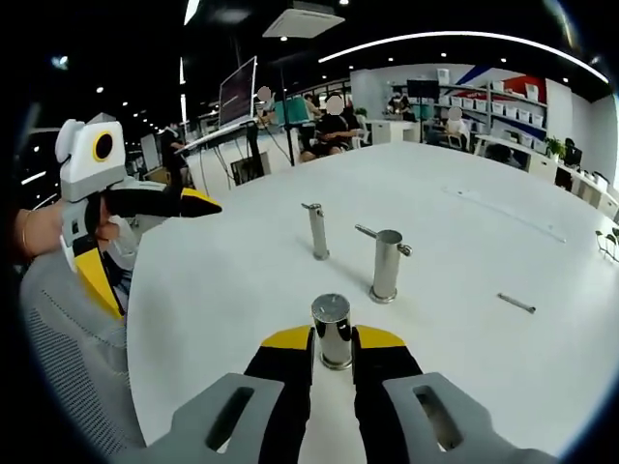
> Identify whichever of the spot at pixel 475,133 and the spot at pixel 347,377 lies farther from the camera.
[1] the spot at pixel 475,133
[2] the spot at pixel 347,377
1
> What's the 3D distance the spot at pixel 347,377 to the spot at pixel 303,233?
[1] 0.118 m
[2] 0.195 m
2
> depth check: the spot at pixel 303,233 beyond the spot at pixel 167,351?
[1] Yes
[2] No
1
> The spot at pixel 167,351 and the spot at pixel 373,306: distance?
[1] 0.122 m
[2] 0.201 m
[3] 0.074 m
[4] 0.045 m
2
> What is the depth value of the spot at pixel 373,306?
[1] 0.166 m
[2] 0.090 m
[3] 0.049 m
1
> What is the distance between the camera and the spot at pixel 205,241?
[1] 0.176 m
[2] 0.293 m
2
